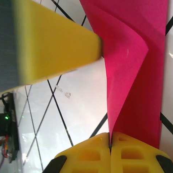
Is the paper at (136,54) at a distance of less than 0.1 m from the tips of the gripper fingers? yes
